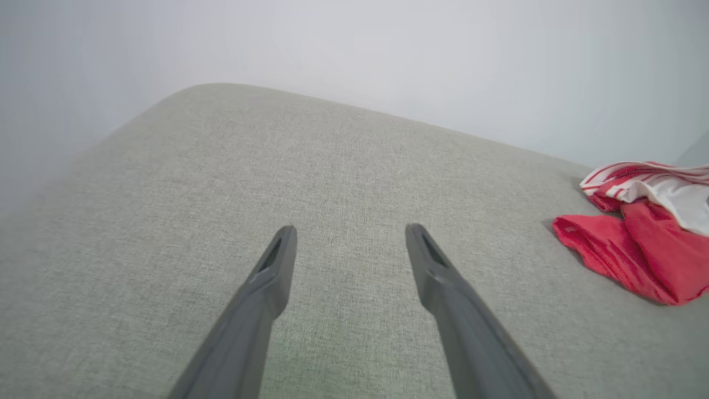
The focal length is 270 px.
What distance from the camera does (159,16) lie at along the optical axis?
0.521 meters

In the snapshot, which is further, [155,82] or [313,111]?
[155,82]

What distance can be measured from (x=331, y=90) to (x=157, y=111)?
33.4 centimetres

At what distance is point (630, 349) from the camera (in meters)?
0.196

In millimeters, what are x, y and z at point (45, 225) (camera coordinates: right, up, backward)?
(-233, -25, -196)

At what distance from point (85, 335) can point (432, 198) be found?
0.901 feet

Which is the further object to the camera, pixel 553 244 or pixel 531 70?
pixel 531 70

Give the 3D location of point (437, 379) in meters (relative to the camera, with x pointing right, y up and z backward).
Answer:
(0.051, -0.114, -0.165)

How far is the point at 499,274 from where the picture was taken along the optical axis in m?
0.221

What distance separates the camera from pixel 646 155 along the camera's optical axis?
595mm

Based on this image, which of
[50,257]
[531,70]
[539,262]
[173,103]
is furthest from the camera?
[531,70]

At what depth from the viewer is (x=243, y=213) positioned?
0.225 metres

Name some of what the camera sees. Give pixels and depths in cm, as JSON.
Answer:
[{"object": "garment", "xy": [637, 233], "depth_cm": 26.3}]

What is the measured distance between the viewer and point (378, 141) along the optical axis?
34.6 cm

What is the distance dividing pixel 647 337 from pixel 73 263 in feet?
1.413

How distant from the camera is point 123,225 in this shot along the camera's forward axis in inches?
7.96

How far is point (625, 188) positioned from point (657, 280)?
116 mm

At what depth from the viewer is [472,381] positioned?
2.28 inches
